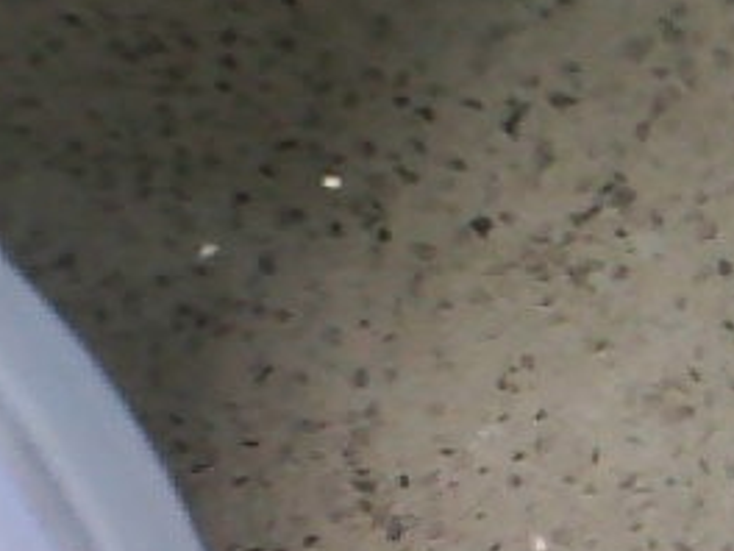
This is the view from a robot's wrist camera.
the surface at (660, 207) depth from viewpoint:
7.1 inches
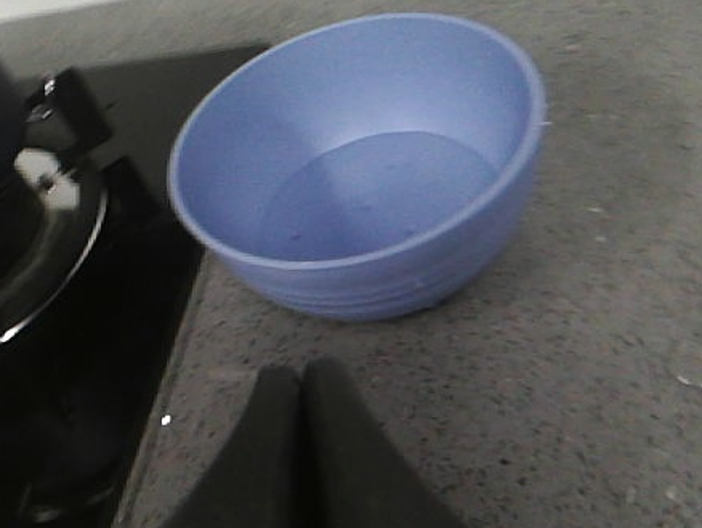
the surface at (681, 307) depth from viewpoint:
11.8 inches
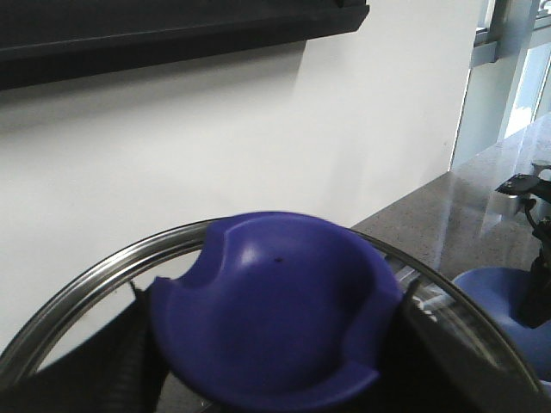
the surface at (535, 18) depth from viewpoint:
56.0 inches
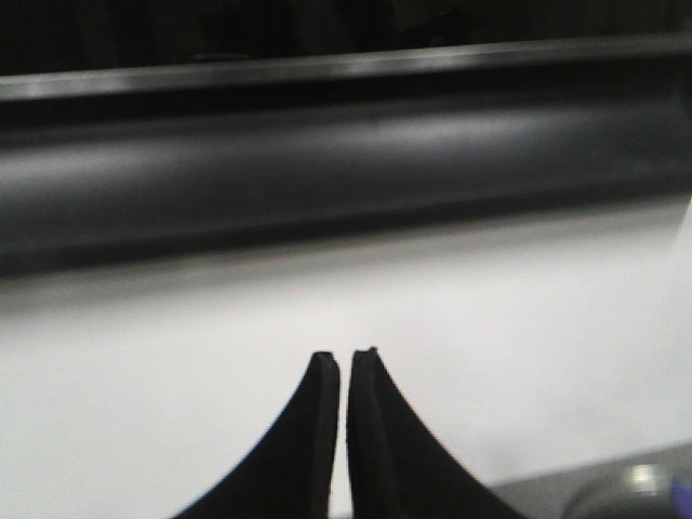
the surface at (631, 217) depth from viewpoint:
20.4 inches
